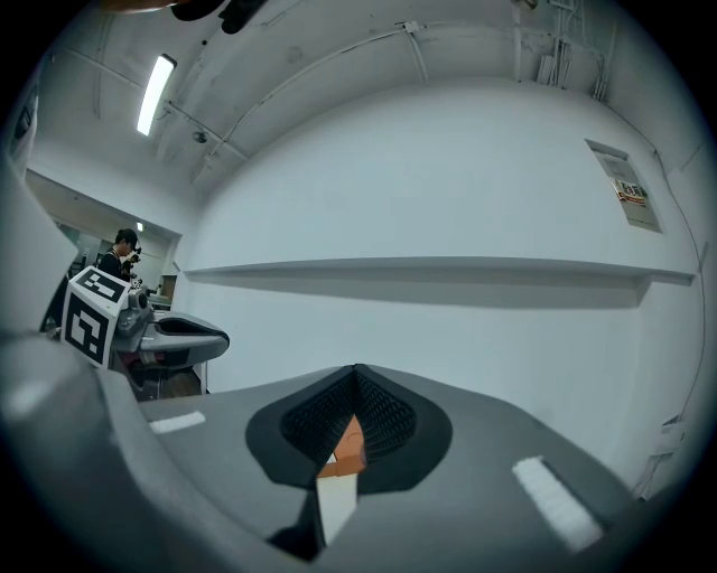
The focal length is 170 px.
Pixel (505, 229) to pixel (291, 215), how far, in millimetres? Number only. 1036
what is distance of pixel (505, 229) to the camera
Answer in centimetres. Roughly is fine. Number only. 44
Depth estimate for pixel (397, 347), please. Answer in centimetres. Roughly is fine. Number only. 68
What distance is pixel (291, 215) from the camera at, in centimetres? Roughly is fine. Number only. 93
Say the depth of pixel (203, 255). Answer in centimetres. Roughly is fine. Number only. 165
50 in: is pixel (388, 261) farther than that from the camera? no
